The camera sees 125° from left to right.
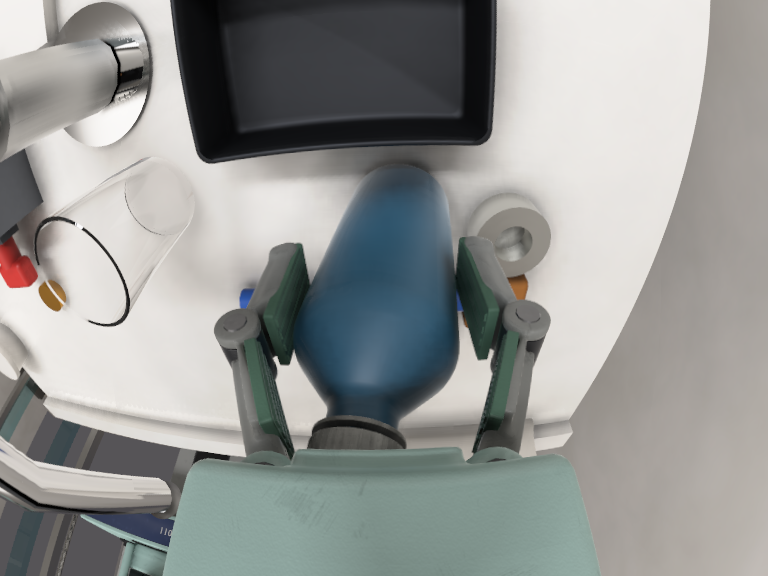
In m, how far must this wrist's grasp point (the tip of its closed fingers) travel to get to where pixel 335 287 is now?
0.03

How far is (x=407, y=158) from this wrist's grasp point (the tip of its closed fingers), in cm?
9.9

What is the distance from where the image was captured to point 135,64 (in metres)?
0.15

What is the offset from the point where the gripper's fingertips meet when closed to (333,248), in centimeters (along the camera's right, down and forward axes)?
(-1.9, -1.2, -0.1)

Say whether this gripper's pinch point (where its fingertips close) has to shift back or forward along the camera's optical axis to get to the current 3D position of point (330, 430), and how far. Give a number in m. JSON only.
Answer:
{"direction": "back", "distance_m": 0.051}

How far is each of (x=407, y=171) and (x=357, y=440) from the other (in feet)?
0.47

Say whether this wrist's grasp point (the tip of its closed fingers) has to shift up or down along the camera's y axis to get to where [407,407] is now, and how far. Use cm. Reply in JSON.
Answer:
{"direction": "down", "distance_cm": 4.0}

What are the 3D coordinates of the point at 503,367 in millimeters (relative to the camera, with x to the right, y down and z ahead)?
(31, 20, 85)

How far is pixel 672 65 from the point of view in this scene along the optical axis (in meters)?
0.14

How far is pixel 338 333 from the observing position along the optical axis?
0.10 meters

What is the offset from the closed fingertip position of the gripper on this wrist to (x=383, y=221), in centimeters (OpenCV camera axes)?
(0.1, -2.3, 0.1)

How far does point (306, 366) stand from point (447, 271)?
0.204 feet

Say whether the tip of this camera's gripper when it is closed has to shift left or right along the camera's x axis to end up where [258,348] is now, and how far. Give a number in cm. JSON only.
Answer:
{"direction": "left", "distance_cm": 3.5}

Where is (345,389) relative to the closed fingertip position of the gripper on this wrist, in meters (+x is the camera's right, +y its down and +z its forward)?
(-0.010, 0.032, -0.038)

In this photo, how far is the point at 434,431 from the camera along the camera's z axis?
1.264ft

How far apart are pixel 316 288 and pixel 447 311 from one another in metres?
0.04

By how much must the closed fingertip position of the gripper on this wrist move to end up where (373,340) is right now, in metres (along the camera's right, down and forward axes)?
(-0.002, 0.018, -0.037)

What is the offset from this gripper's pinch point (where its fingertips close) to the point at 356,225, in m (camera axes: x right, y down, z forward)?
(-0.010, -0.022, 0.004)

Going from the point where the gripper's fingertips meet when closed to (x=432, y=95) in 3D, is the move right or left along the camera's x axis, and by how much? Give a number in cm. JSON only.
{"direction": "right", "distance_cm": 2.8}

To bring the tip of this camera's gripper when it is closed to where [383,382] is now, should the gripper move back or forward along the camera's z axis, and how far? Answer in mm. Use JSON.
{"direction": "back", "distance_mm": 38}
